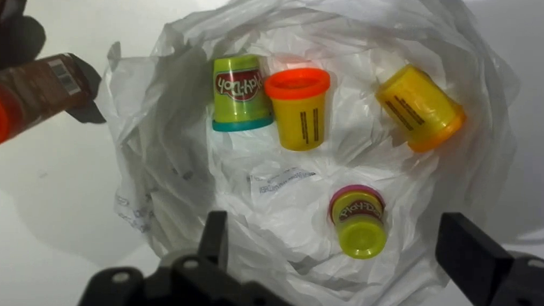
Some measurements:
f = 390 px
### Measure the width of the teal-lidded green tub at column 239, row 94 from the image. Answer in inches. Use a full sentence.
Width-wise, the teal-lidded green tub at column 239, row 94 comes in at 1.6 inches.

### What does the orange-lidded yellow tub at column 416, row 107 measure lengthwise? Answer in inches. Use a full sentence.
A ruler laid along the orange-lidded yellow tub at column 416, row 107 would read about 2.5 inches.

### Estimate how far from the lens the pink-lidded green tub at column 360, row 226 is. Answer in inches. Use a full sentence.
The camera sees the pink-lidded green tub at column 360, row 226 at a depth of 12.8 inches.

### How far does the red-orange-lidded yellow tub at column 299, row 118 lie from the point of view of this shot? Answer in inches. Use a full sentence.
In camera coordinates, the red-orange-lidded yellow tub at column 299, row 118 has a depth of 12.0 inches.

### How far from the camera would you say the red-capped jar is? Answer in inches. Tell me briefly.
The depth at the red-capped jar is 11.3 inches.

